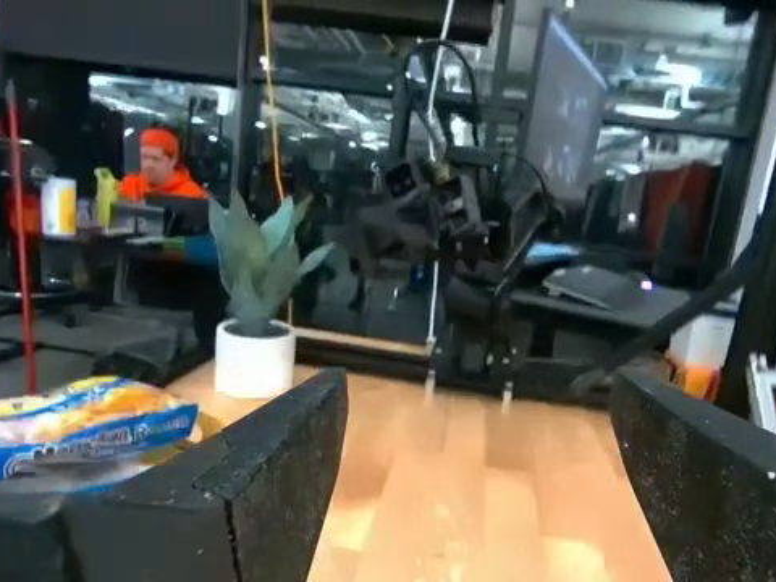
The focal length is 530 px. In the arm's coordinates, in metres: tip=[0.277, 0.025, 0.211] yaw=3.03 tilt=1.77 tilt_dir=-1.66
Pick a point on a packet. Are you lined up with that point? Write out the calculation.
Packet: at (109, 417)
Going straight down, the gripper lands: below the image
Error right in the image ≈ -0.190 m
Error up in the image ≈ 0.194 m
Image right, in the arm's axes = (cos(yaw), sin(yaw)) = (cos(3.03), sin(3.03)) = (-0.994, 0.111)
Image up, in the arm's axes = (-sin(yaw), cos(yaw)) = (-0.111, -0.994)
Move = error right * image right + error up * image up = -0.190 * (-0.994, 0.111) + 0.194 * (-0.111, -0.994) = (0.167, -0.214) m
New position = tip + move = (0.277, 0.025) + (0.167, -0.214) = (0.444, -0.189) m
Distance to move = sqrt(0.167^2 + (-0.214)^2) = 0.271 m
Lined up (within 0.02 m)? 0.271 >= 0.02, so no
